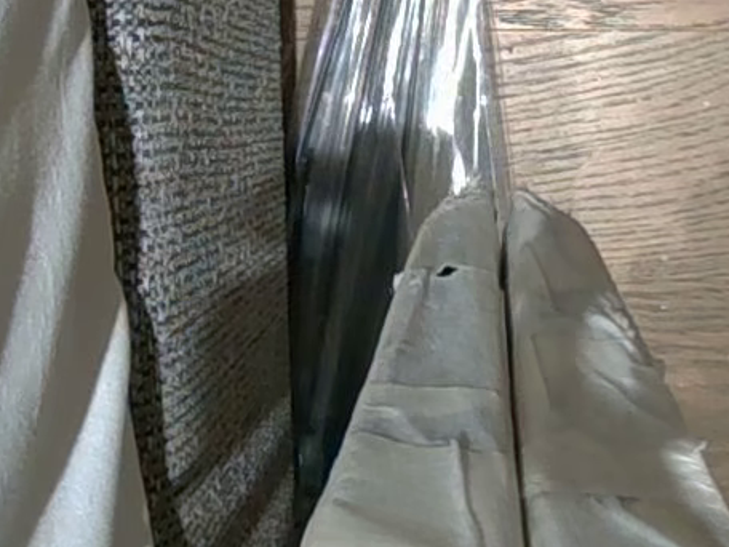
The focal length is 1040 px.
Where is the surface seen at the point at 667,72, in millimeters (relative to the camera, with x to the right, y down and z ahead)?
(164, -109, 558)

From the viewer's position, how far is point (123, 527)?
0.233 m

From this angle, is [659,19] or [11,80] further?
[659,19]

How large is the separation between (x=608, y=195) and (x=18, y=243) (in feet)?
1.425

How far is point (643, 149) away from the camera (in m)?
0.566

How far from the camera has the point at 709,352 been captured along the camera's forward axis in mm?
583

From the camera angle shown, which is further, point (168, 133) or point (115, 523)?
point (168, 133)

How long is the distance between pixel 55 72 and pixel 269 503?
0.236 metres

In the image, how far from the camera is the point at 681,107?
0.560 m

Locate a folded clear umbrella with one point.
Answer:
(398, 55)

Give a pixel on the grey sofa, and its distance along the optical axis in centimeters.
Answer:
(171, 168), 27.8 centimeters

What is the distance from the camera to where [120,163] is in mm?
259

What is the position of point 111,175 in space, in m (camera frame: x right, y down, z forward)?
(-0.063, -0.024, 0.258)

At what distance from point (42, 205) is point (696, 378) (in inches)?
18.45

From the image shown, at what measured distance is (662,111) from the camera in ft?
1.841

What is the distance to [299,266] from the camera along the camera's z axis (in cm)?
53.7

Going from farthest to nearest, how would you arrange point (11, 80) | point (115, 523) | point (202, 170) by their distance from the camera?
point (202, 170)
point (115, 523)
point (11, 80)

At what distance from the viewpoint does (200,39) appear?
30.5 centimetres

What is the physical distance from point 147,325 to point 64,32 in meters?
0.083
